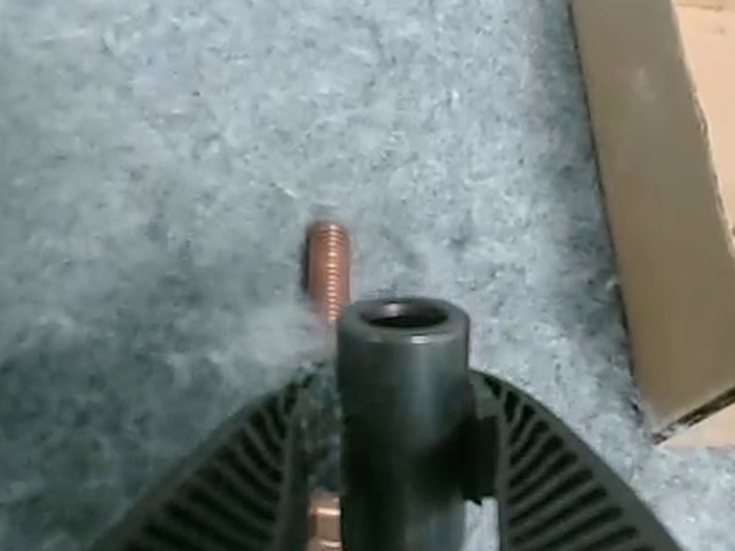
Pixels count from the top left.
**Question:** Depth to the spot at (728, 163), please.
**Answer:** 0.224 metres.

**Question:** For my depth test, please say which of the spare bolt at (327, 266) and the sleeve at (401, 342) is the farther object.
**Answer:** The spare bolt.

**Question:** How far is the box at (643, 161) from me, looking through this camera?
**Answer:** 0.190 metres.

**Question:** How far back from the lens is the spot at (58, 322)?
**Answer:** 0.175 metres.

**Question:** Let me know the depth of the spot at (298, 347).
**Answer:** 0.180 metres.

